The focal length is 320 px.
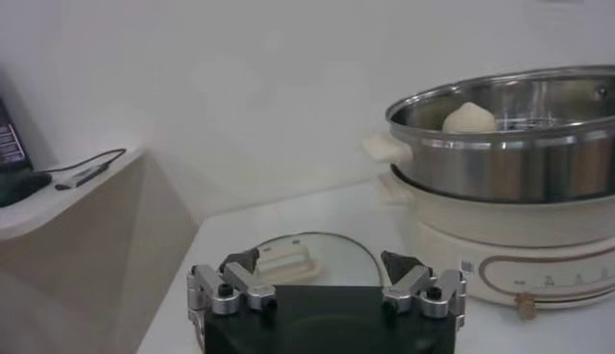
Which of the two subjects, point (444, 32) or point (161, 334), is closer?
point (161, 334)

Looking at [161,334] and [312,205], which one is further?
[312,205]

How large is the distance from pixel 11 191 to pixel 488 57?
2.966 feet

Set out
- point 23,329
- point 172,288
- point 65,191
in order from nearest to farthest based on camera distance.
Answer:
point 65,191 → point 172,288 → point 23,329

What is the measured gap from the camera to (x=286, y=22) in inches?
24.23

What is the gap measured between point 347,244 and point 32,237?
0.773 meters

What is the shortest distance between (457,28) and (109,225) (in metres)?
0.901

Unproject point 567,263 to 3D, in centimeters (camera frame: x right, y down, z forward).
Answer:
(26.5, 8.7, 32.0)

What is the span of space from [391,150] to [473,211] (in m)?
0.110

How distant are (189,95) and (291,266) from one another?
16.88 inches

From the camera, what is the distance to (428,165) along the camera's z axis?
1.148ft

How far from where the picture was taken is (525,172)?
11.32 inches

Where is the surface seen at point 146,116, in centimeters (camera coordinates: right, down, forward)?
(-35.1, -13.2, 67.7)

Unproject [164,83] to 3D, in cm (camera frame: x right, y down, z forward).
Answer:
(-30.0, -19.7, 65.3)

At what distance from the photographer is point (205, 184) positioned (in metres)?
0.743

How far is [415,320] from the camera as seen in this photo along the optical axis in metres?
0.138

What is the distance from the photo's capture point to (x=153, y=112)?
2.213ft

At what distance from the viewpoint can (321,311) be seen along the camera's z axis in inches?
5.69

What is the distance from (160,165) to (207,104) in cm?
18.4

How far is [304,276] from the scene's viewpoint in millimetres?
454

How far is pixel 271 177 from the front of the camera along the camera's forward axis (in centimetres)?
74.3

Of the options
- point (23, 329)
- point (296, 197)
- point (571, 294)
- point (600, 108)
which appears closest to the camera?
point (571, 294)

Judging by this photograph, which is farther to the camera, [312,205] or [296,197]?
[296,197]
